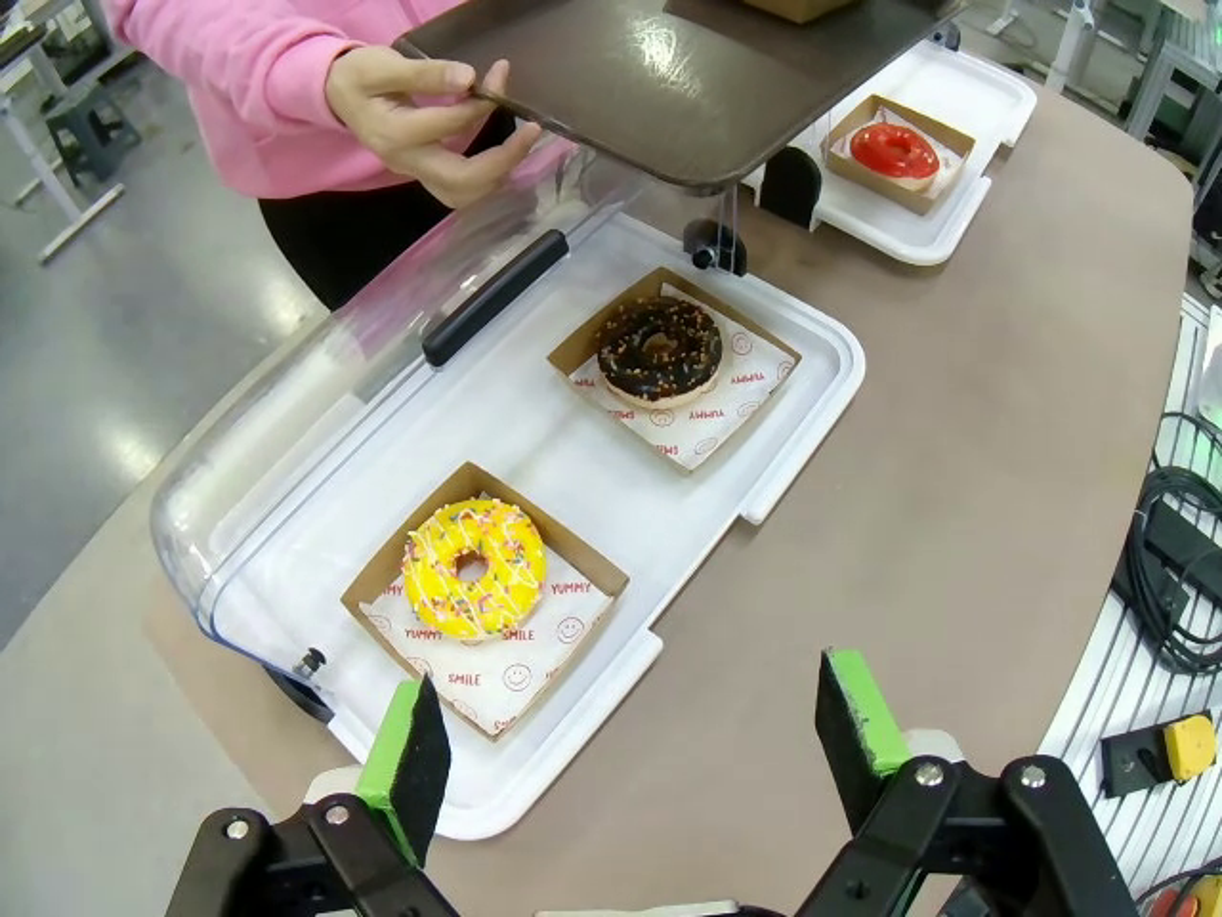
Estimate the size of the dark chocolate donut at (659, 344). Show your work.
Real size ≈ 9.0 cm
Edge pixels: (598, 348), (720, 348)
Size in pixels = 720 - 598 = 122 px
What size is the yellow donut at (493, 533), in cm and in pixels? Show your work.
Real size ≈ 9.2 cm
Edge pixels: (475, 499), (475, 639)
Size in pixels = 639 - 499 = 140 px
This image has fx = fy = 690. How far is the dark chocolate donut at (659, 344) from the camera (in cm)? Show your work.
Distance = focal length * real size / size in pixels = 690 * 9.0 / 122 = 50.9 cm
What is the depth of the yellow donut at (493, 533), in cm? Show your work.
Distance = focal length * real size / size in pixels = 690 * 9.2 / 140 = 45.3 cm
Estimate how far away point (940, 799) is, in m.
0.090
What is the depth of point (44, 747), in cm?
118.3
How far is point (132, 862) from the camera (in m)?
1.067
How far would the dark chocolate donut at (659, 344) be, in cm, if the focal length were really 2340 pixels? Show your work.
Distance = focal length * real size / size in pixels = 2340 * 9.0 / 122 = 172.6 cm
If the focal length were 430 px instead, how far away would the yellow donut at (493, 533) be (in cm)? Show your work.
Distance = focal length * real size / size in pixels = 430 * 9.2 / 140 = 28.3 cm
